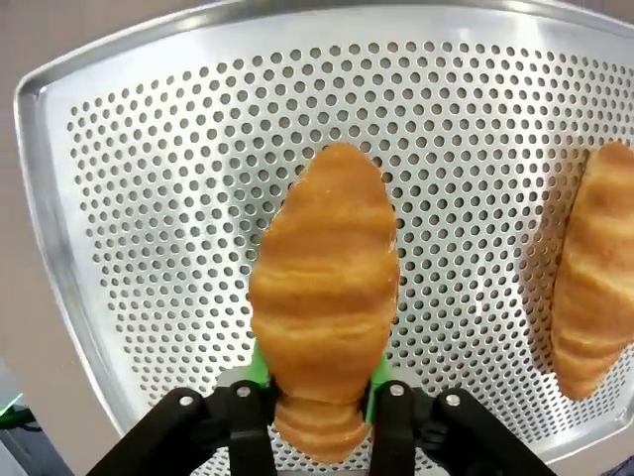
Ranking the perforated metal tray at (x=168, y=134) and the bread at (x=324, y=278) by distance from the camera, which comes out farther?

The perforated metal tray.

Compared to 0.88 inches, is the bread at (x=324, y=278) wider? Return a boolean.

True

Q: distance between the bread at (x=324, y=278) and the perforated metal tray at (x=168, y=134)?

3.8 inches.

